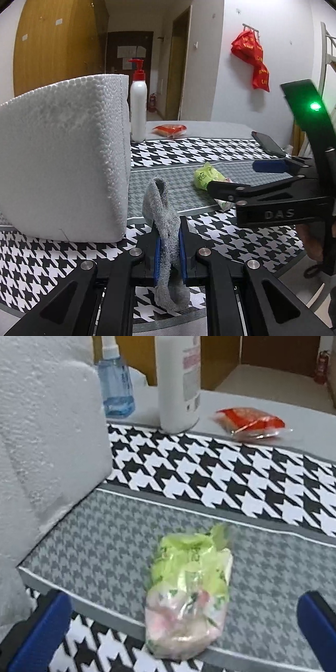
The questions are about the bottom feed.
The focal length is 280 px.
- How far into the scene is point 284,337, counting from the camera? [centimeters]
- 283.1 centimetres
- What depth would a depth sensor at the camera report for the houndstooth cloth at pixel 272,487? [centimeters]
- 24.5 centimetres
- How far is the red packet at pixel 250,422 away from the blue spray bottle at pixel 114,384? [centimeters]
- 19.4 centimetres
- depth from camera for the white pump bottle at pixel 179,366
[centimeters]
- 26.9 centimetres
